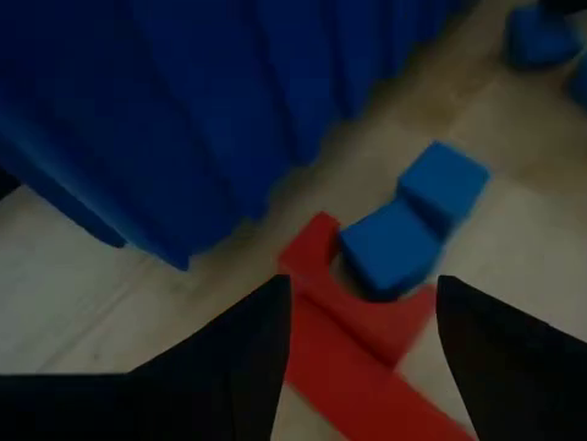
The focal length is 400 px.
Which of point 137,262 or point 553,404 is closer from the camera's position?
point 553,404

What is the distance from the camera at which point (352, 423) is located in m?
0.135

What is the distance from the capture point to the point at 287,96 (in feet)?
0.451

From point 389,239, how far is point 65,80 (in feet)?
0.363

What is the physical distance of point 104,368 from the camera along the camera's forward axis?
6.82 inches

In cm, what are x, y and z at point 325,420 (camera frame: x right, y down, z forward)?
(1.2, 7.6, 14.8)

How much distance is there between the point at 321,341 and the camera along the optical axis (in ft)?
0.476

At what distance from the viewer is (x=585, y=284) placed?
158 millimetres

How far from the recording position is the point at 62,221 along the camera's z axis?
8.49 inches

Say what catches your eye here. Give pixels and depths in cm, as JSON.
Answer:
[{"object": "blue block", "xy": [390, 251], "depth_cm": 14.6}, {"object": "red arch block", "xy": [335, 312], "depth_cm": 14.1}]

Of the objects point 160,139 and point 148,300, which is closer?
point 160,139

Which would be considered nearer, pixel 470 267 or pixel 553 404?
pixel 553 404

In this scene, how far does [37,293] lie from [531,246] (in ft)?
0.755

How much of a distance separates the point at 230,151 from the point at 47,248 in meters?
0.132

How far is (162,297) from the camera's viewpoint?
7.29 inches

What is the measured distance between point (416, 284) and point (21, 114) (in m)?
0.130

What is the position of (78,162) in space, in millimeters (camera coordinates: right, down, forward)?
(-49, -13, 97)

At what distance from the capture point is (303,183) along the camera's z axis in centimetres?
20.4
